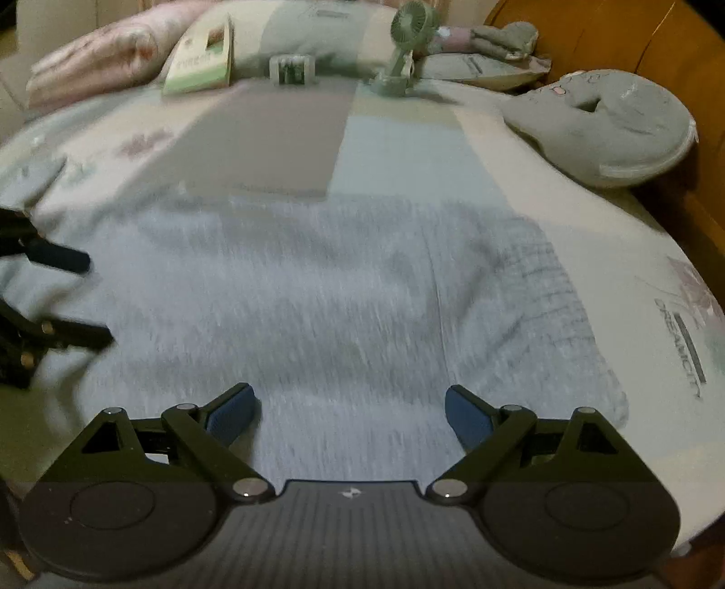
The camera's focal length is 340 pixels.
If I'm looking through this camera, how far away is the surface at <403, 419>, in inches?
Looks like 5.7 in.
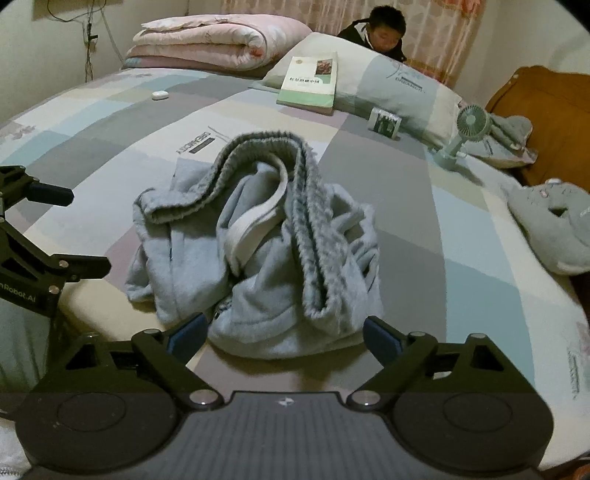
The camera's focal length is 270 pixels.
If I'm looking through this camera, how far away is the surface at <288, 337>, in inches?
Looks like 8.6 in.
